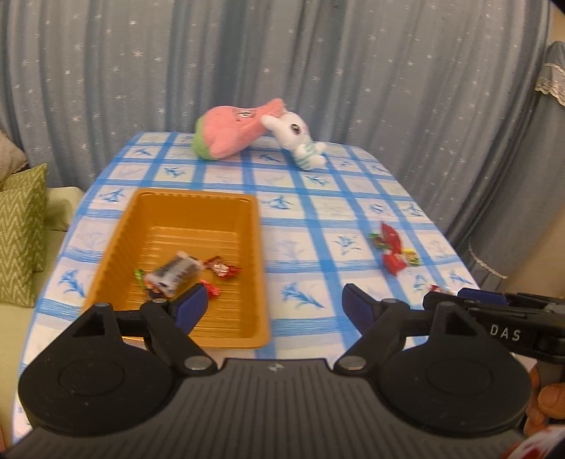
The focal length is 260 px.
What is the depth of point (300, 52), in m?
0.690
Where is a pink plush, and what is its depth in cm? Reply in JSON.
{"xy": [226, 129], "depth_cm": 58.3}
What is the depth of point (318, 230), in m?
0.499
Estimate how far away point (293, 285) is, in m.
0.390
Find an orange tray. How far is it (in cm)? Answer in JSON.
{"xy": [159, 224], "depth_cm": 43.1}
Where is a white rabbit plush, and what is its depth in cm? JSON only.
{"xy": [291, 131], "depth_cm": 59.5}
